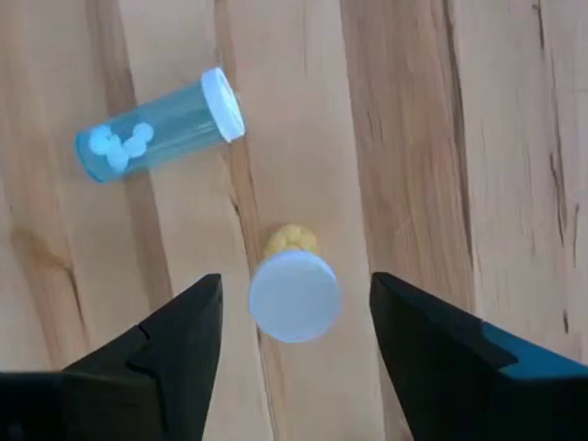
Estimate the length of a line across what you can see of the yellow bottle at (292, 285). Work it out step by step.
True span ≈ 2.5 cm
Edges: (250, 306), (329, 267)
Span in the image = √((329 − 250)² + (306 − 267)²) = 88 px
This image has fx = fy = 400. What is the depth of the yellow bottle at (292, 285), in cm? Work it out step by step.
Distance = focal length × true span ÷ span in the image = 400 × 2.5 ÷ 88 = 11.4 cm
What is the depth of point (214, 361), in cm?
9.5
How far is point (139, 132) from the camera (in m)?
0.159
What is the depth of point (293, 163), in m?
0.165
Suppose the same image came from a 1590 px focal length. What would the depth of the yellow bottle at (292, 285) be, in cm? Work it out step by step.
Distance = focal length × true span ÷ span in the image = 1590 × 2.5 ÷ 88 = 45.2 cm
